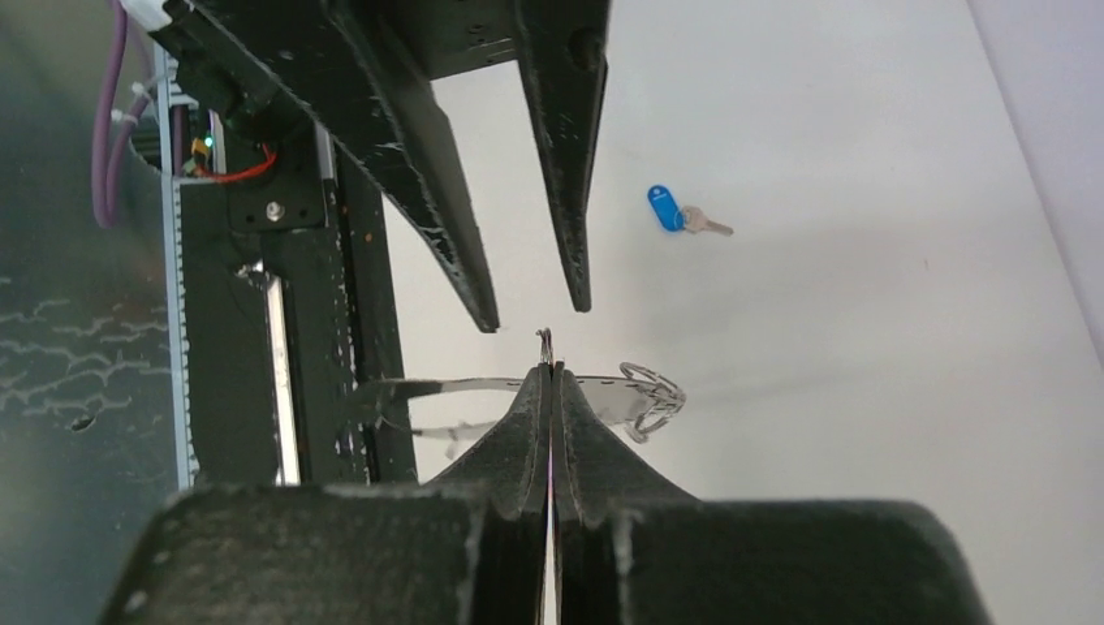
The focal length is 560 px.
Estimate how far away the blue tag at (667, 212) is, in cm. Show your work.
Actual size ≈ 4.7 cm
Edge pixels: (655, 187), (677, 231)
Apparent size = √((677 − 655)² + (231 − 187)²) = 49 px
Depth = focal length × actual size ÷ apparent size = 560 × 4.7 ÷ 49 = 53.7 cm
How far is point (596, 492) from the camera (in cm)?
7.1
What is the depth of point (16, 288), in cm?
40.2
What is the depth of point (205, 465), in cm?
40.0
